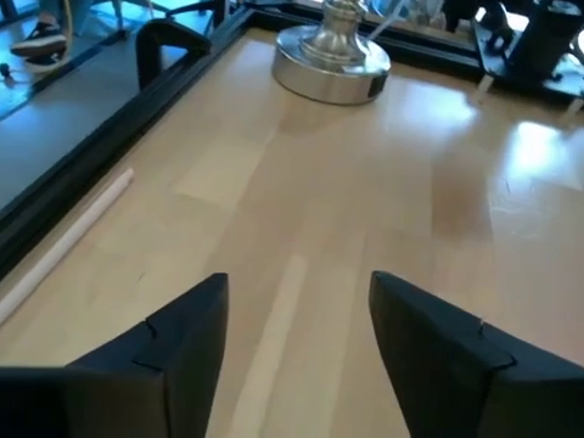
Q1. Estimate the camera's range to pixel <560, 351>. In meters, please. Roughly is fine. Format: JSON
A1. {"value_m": 0.24}

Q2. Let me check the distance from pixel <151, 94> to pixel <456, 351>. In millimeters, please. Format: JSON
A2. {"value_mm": 359}

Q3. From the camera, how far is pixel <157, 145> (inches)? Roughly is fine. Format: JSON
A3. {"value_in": 13}

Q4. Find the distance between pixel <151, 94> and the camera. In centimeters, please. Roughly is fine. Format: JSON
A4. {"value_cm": 36}

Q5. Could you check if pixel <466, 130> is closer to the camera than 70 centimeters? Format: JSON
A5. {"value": true}

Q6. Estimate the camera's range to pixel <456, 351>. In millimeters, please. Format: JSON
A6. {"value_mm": 67}

